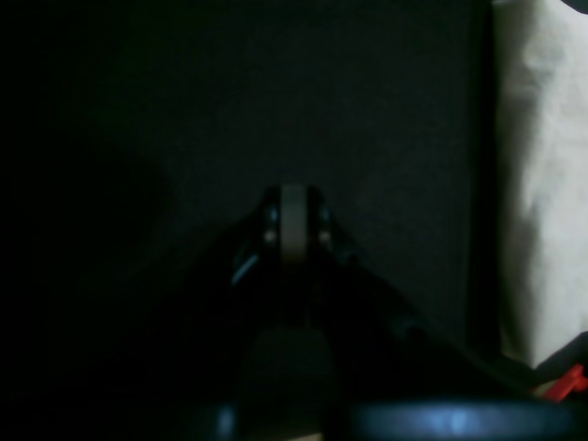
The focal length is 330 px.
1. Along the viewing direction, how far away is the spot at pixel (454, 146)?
19.4 cm
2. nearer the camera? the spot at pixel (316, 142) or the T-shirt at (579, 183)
The spot at pixel (316, 142)
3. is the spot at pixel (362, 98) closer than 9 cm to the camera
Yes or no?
No
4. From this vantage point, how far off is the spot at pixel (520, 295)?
19.2 cm
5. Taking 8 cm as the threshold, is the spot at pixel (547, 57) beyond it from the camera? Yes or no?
Yes
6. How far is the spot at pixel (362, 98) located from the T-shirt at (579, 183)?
14.8 cm
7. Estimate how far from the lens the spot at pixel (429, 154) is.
18.8 cm
